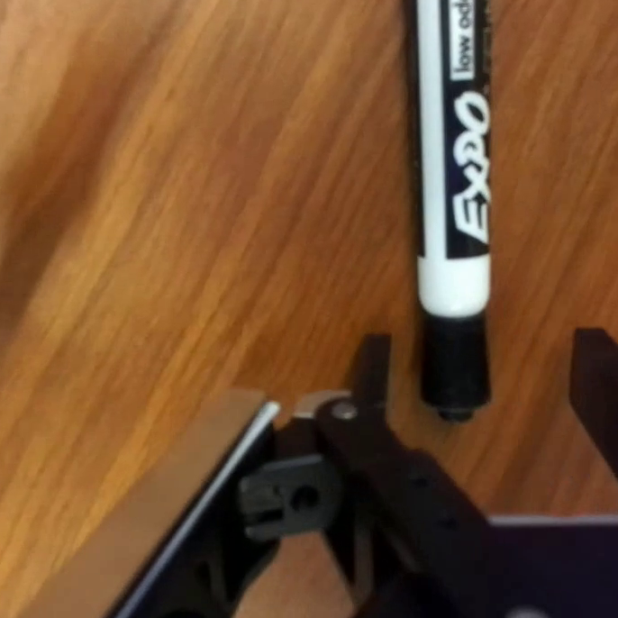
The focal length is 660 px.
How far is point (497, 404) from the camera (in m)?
0.17
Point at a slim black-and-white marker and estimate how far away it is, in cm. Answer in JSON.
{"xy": [448, 137], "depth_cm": 13.7}
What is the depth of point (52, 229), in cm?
13.5
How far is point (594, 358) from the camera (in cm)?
14.4
